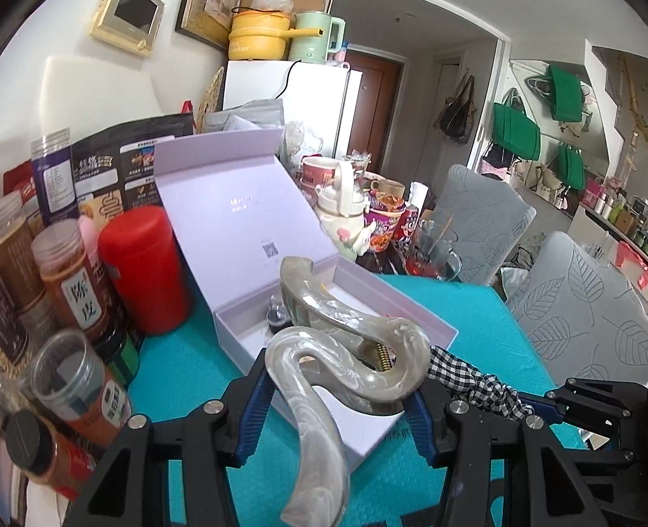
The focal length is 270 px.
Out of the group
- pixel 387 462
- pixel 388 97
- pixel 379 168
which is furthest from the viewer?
pixel 379 168

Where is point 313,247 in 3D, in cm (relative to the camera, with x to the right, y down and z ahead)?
(-1.6, -2.5, 40.5)

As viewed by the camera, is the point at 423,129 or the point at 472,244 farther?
the point at 423,129

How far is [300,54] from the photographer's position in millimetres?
791

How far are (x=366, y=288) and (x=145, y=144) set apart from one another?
39.7 centimetres

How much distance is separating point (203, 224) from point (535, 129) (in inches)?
84.77

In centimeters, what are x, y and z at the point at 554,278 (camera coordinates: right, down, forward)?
(52.2, 2.1, 44.6)

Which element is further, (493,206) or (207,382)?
(493,206)

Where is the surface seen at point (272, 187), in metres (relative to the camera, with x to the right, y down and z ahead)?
(-0.083, -0.123, 0.418)

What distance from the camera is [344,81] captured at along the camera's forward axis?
2.791 ft

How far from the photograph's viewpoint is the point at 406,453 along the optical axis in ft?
0.745

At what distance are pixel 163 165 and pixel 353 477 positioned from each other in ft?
1.468

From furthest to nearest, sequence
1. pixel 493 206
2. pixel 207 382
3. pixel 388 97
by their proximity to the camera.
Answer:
pixel 388 97 → pixel 493 206 → pixel 207 382

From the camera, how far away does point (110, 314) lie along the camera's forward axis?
231 mm

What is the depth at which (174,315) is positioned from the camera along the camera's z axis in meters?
0.315

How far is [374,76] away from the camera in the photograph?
3084 mm

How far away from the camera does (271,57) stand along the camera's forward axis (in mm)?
774

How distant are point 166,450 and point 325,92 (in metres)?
1.069

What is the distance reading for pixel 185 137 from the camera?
0.308 meters

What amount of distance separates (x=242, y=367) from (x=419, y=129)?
3.319 metres

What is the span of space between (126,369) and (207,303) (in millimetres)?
134

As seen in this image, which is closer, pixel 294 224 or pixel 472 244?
pixel 294 224

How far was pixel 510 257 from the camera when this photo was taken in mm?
1702
